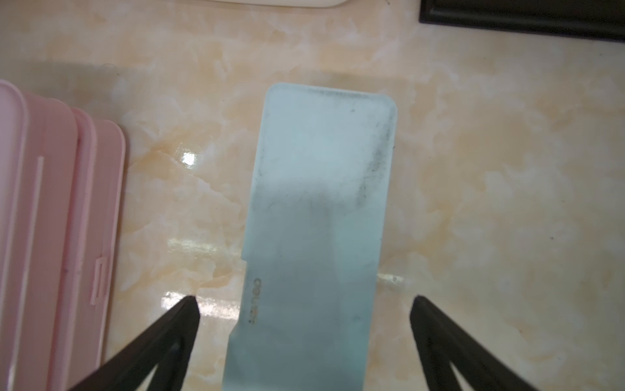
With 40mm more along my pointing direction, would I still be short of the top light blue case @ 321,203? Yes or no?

No.

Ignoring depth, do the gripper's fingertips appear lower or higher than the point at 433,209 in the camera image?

Lower.

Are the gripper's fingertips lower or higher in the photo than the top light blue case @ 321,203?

Lower.

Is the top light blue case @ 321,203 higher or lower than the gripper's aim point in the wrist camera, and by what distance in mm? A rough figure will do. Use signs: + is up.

+37

